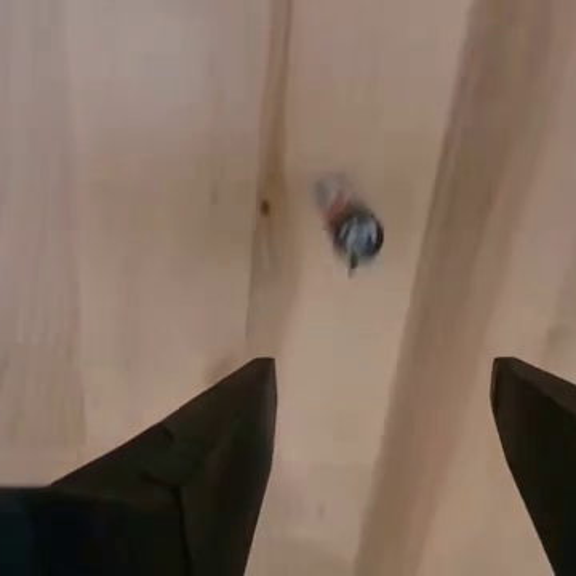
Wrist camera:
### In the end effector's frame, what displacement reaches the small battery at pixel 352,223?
left 0.6 cm, up 2.5 cm, forward 4.6 cm

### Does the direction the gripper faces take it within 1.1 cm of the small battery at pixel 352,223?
no

